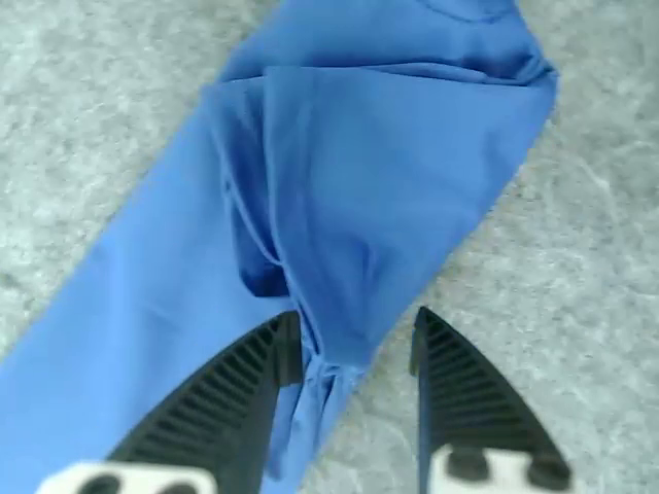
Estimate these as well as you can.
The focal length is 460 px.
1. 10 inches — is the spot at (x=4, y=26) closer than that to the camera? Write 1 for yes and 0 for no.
1
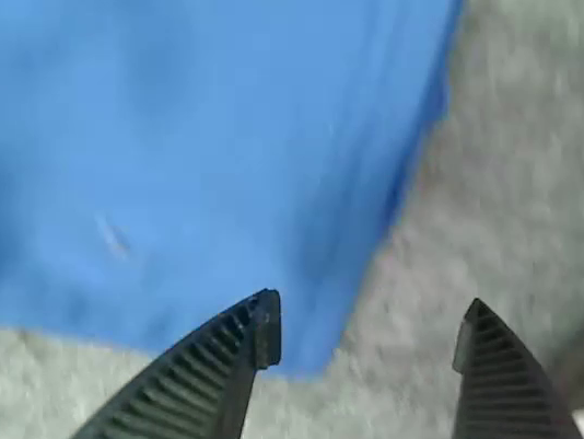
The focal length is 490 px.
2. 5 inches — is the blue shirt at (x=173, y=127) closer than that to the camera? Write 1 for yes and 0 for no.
0
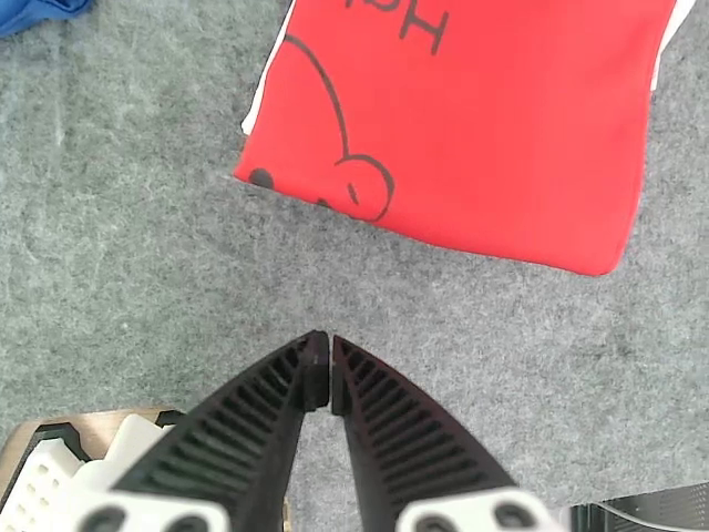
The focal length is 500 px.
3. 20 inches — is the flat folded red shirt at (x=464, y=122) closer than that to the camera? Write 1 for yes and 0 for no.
1
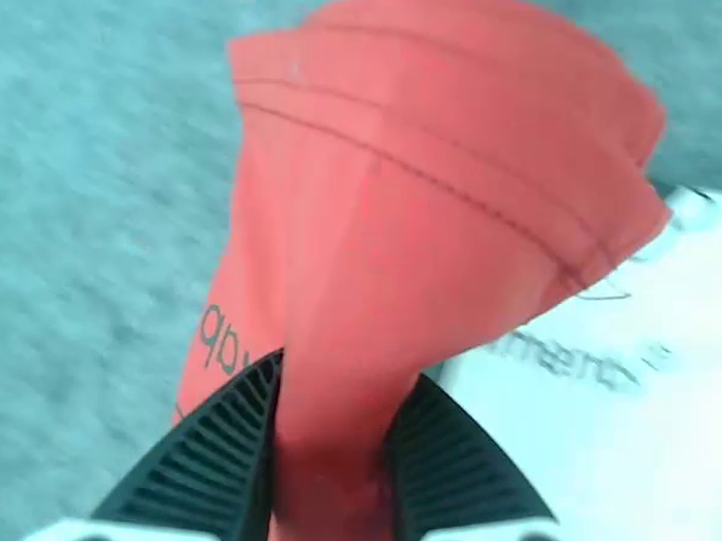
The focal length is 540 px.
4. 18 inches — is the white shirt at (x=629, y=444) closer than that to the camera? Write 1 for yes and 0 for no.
1
